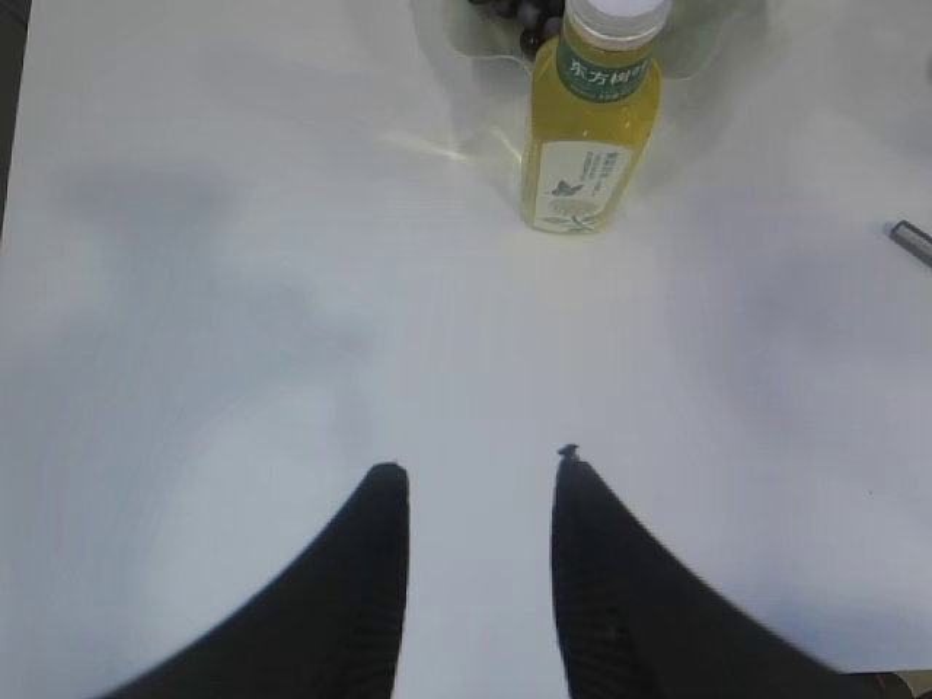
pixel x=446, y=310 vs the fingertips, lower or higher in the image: Higher
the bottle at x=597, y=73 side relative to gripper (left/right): Right
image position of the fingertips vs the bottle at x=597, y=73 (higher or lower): Lower
